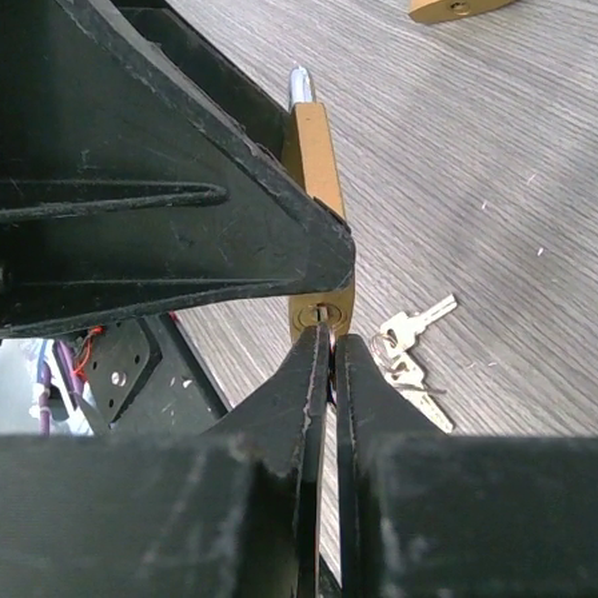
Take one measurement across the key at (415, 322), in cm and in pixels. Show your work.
True size ≈ 3.9 cm
Edges: (385, 343), (455, 296)
Apparent size = sqrt((455 - 385)^2 + (343 - 296)^2) = 84 px
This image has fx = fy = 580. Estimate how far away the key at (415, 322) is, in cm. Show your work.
Distance from the camera = focal length * true size / apparent size = 580 * 3.9 / 84 = 26.9 cm
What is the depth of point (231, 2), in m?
0.424
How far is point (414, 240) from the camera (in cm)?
27.5
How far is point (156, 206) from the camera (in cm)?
11.4
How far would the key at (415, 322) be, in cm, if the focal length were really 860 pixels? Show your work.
Distance from the camera = focal length * true size / apparent size = 860 * 3.9 / 84 = 39.9 cm
